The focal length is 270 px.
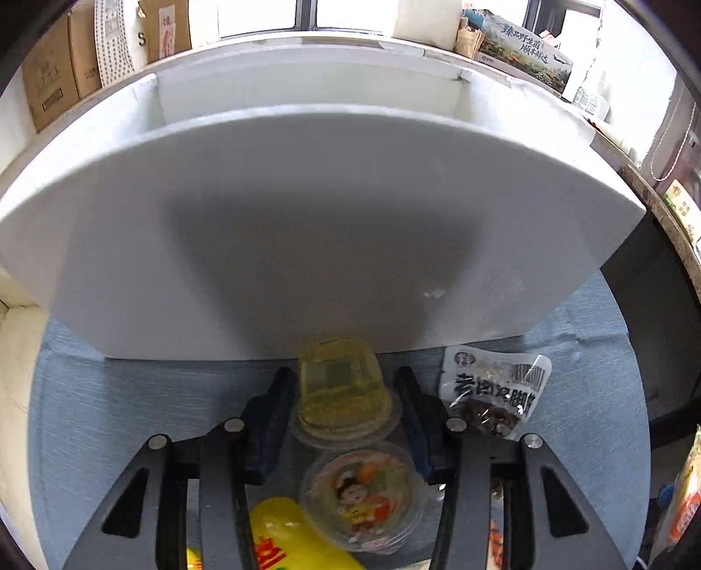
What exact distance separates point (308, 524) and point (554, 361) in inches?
7.12

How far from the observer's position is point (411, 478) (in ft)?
0.28

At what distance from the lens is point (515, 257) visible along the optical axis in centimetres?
7.5

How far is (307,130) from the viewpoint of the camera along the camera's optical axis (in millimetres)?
38

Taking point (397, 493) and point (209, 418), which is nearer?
point (397, 493)

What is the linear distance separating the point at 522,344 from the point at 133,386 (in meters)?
0.24

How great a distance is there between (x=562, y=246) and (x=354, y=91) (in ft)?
0.67

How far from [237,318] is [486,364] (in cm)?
12.9

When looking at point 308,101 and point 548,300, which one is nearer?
point 548,300

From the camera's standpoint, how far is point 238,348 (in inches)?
4.55

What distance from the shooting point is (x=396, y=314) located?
0.10 m

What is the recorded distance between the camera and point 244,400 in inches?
4.81

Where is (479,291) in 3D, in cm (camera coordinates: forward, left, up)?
(9.2, -5.0, 0.5)

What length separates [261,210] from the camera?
0.05 meters

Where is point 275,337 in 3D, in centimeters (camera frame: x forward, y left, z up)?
(10.7, 2.9, -1.4)

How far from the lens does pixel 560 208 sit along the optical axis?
5.5 centimetres

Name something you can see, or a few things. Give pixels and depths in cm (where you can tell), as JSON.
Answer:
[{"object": "yellow jelly cup", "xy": [341, 387], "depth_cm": 9.9}, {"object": "yellow snack bag", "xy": [284, 542]}, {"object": "white box", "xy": [306, 228], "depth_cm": 5.8}, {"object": "cartoon lid", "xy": [362, 497], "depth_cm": 8.0}]

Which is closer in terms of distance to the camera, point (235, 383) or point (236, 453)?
point (236, 453)
